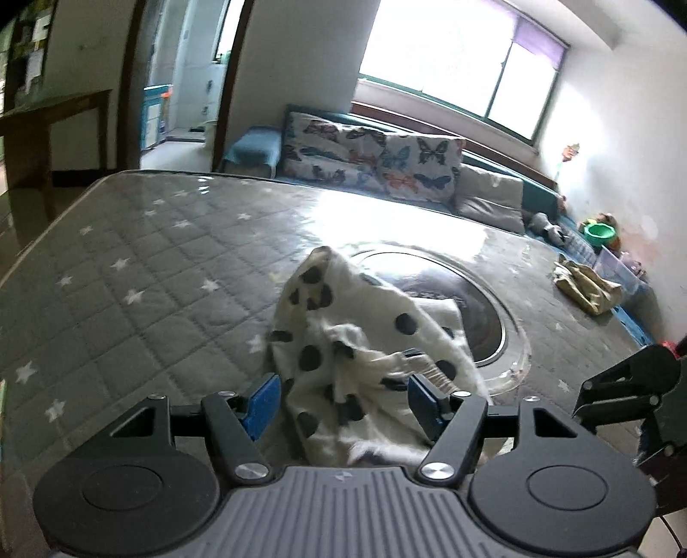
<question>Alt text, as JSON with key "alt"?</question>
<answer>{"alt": "A crumpled white cloth with dark spots on a table, with a robot gripper in front and a blue sofa behind"}</answer>
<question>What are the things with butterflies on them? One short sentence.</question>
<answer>They are cushions.</answer>
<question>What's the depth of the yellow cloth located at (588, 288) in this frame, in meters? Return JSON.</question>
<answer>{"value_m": 0.605}</answer>
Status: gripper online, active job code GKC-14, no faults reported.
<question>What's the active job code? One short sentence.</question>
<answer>The active job code is GKC-14.</answer>
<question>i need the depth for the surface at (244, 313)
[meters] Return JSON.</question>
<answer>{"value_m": 0.318}</answer>
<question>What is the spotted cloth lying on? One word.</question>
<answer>Table</answer>
